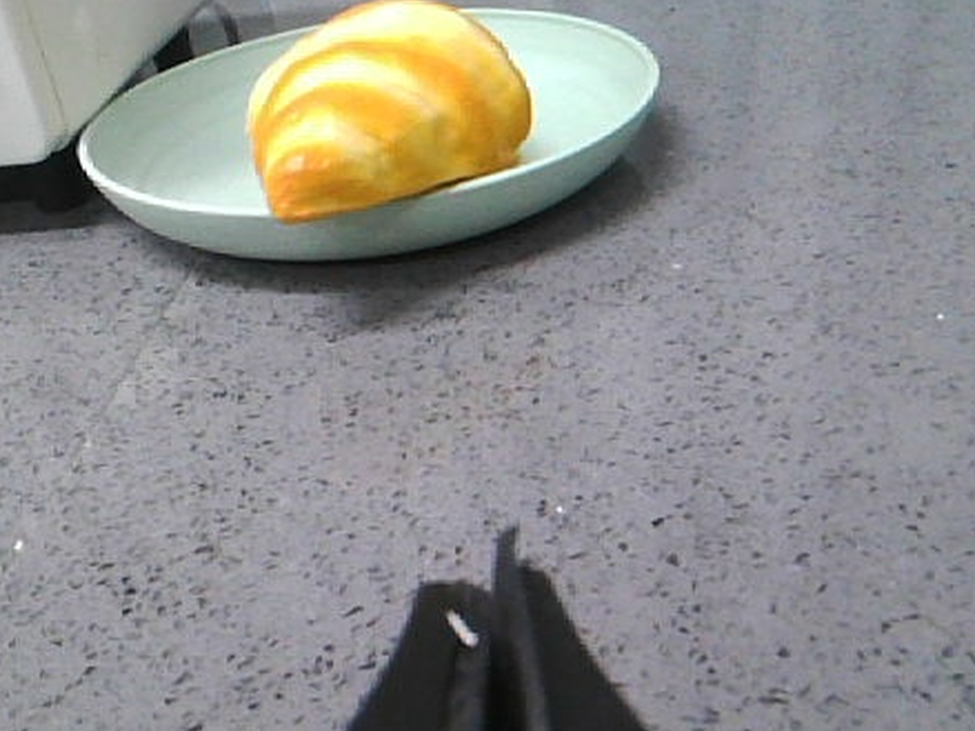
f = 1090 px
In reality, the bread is 7.8 cm wide.
